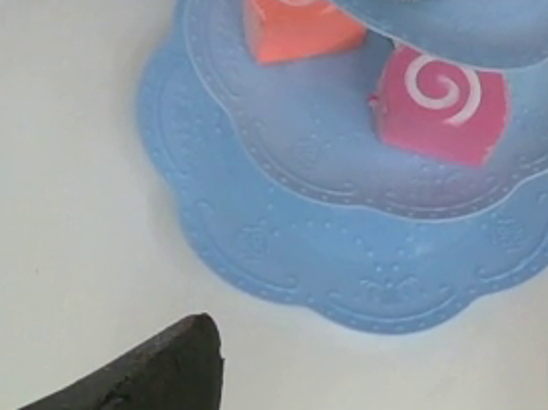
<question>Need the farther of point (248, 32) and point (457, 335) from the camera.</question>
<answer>Point (457, 335).</answer>
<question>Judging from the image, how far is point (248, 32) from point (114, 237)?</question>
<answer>5.9 inches.</answer>
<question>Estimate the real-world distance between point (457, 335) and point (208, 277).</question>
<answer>5.6 inches.</answer>
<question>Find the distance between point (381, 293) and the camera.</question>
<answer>18.6 inches.</answer>
